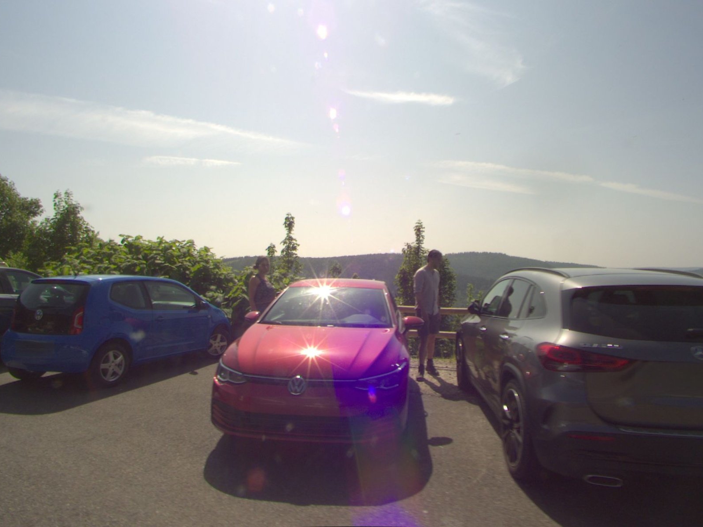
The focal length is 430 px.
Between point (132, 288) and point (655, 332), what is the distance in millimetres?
6506

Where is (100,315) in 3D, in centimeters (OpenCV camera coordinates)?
(-329, 66, 566)

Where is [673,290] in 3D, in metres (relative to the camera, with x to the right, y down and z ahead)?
(2.17, 0.18, 2.89)

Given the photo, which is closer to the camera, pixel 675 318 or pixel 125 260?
pixel 675 318

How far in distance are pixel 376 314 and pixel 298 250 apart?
10798 millimetres

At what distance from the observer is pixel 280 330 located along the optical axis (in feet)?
14.1

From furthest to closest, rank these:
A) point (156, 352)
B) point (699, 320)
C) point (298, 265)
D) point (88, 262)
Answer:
point (298, 265) > point (88, 262) > point (156, 352) > point (699, 320)

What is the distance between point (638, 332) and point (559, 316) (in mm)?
480

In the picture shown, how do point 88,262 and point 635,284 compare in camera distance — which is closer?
point 635,284

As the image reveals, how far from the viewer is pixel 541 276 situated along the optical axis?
373cm

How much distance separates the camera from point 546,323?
121 inches

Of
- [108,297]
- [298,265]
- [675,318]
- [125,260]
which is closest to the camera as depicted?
[675,318]

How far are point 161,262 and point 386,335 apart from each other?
8.49 meters

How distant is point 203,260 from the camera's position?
10754 mm

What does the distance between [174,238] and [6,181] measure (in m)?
25.1

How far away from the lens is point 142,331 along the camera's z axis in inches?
246

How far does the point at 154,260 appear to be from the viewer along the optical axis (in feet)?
33.6

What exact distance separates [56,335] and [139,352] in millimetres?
1046

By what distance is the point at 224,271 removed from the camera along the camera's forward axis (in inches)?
433

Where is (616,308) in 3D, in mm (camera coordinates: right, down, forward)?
(1804, 291, 2923)

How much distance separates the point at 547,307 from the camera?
316 centimetres

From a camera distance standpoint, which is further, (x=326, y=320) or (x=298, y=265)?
(x=298, y=265)

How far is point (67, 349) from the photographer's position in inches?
212
